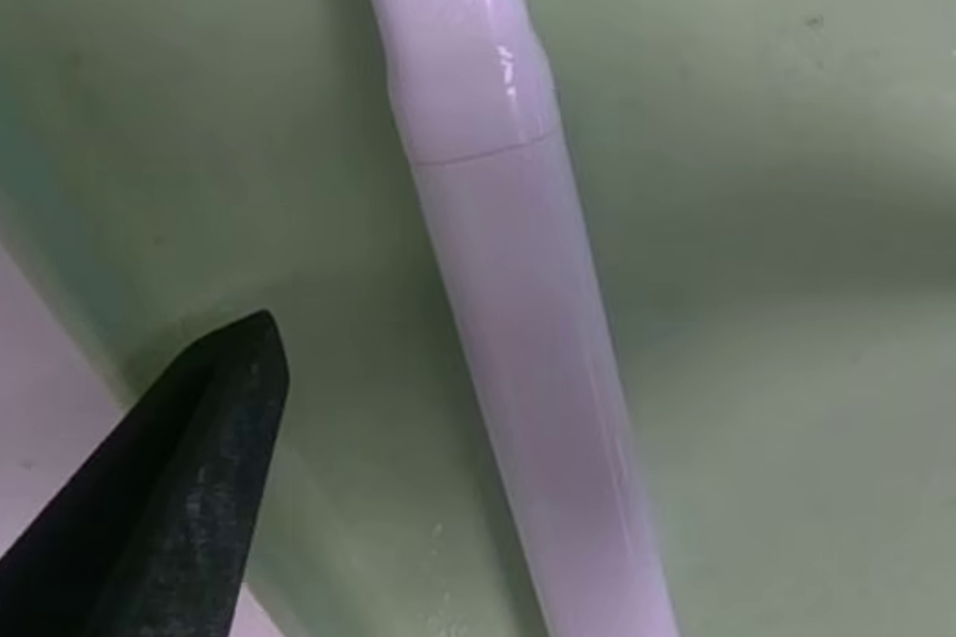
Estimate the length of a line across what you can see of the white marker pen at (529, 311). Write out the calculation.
True span ≈ 1.5 cm
Edge pixels: (459, 330), (600, 294)
Span in pixels = √((600 - 459)² + (330 - 294)²) = 146 px
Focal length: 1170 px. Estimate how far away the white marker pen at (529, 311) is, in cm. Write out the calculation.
Distance = focal length × true span / span in pixels = 1170 × 1.5 / 146 = 12.0 cm
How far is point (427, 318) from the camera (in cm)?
13.6
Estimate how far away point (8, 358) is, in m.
0.14
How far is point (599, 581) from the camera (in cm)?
14.0
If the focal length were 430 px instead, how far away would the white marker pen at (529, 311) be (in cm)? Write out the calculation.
Distance = focal length × true span / span in pixels = 430 × 1.5 / 146 = 4.4 cm
